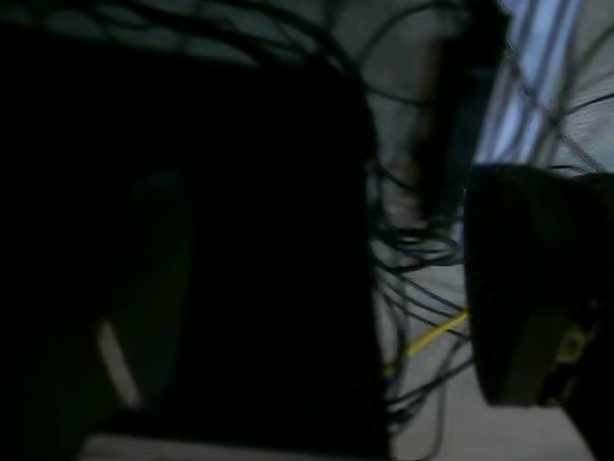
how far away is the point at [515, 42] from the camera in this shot Somewhere near 22.6 inches.
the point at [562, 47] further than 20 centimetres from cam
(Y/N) Y
